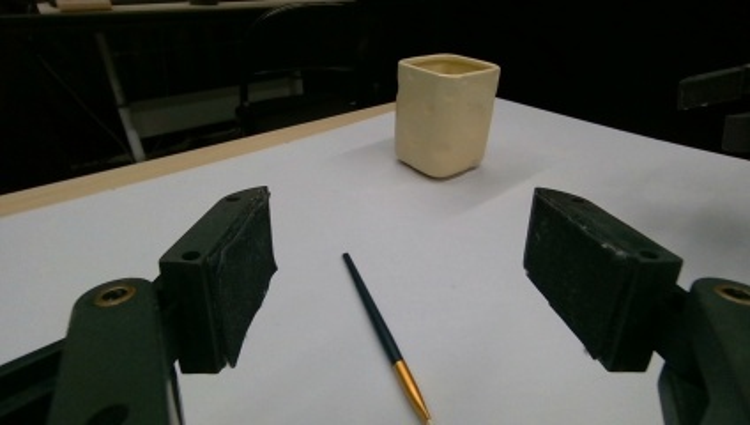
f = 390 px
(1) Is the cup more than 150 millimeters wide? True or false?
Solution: false
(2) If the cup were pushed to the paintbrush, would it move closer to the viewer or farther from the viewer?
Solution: closer
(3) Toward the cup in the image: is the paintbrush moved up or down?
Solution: up
